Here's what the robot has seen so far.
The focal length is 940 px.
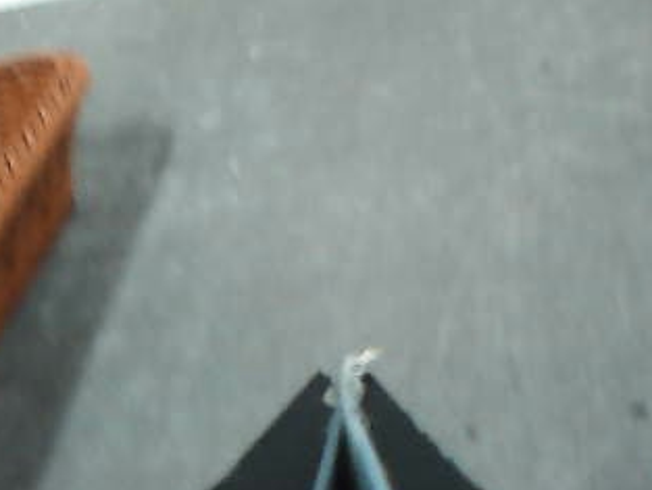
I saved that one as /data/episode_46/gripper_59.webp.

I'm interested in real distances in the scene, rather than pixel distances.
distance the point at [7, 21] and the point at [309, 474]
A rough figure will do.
Around 29 inches
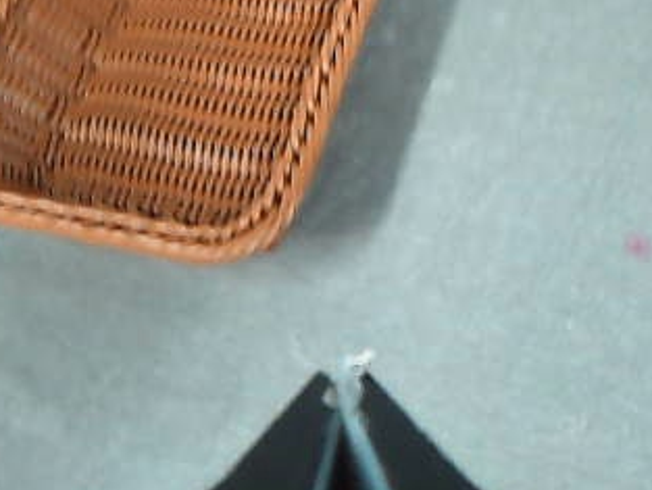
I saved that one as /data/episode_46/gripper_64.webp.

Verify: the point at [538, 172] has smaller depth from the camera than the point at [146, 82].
Yes
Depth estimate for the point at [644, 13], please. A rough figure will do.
Around 17 inches
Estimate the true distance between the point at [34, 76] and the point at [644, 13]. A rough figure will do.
Around 12 inches
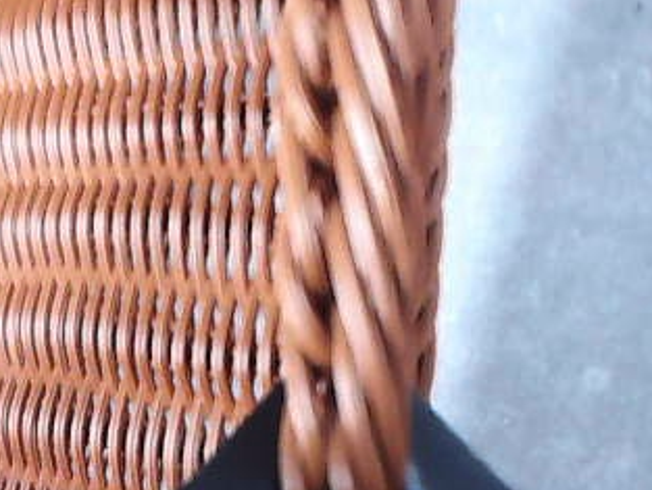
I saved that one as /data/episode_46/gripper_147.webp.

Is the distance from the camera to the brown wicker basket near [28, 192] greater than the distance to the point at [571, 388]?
No
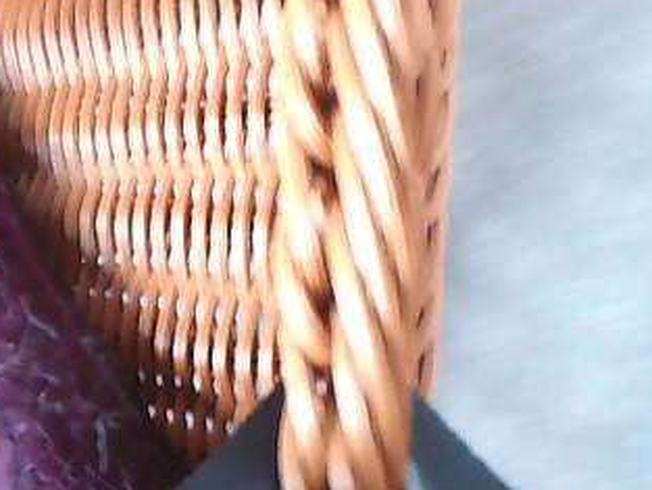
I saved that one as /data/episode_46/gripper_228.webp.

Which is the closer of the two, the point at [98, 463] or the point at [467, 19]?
The point at [98, 463]
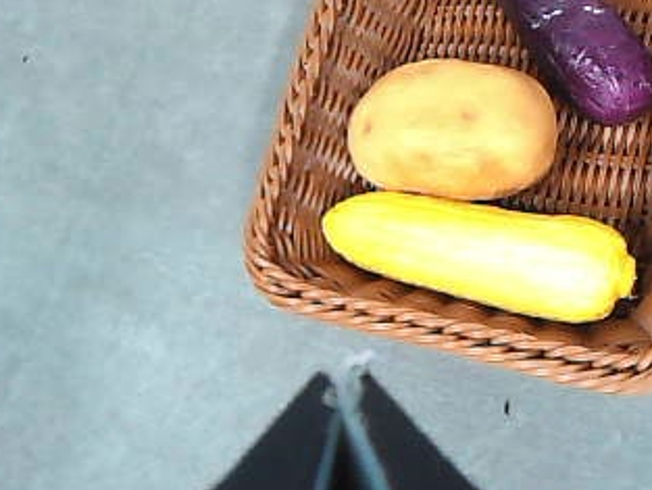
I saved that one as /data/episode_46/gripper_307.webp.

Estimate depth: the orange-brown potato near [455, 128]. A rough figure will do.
Around 15 inches
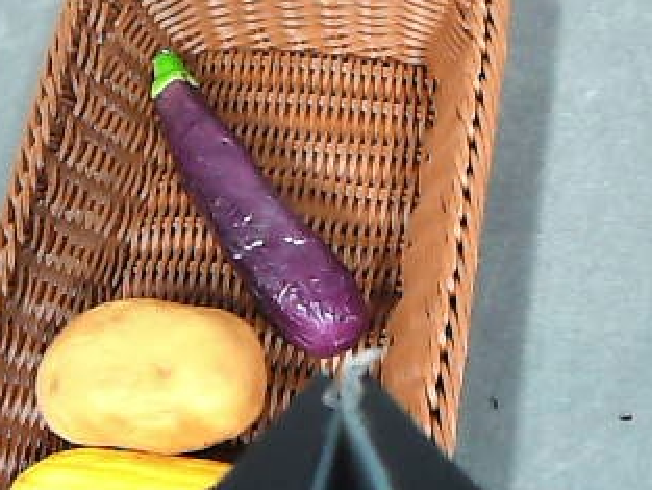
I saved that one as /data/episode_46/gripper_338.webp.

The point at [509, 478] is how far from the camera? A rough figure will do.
Around 15 inches
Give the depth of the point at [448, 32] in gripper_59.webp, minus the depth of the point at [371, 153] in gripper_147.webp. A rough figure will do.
18 inches
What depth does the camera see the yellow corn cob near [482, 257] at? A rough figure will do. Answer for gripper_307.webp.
Around 15 inches
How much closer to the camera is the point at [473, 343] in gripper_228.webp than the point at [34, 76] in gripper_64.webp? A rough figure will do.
8 inches
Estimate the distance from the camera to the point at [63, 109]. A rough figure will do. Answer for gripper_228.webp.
Around 9 inches
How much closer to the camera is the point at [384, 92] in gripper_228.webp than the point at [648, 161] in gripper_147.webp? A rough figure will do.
12 inches
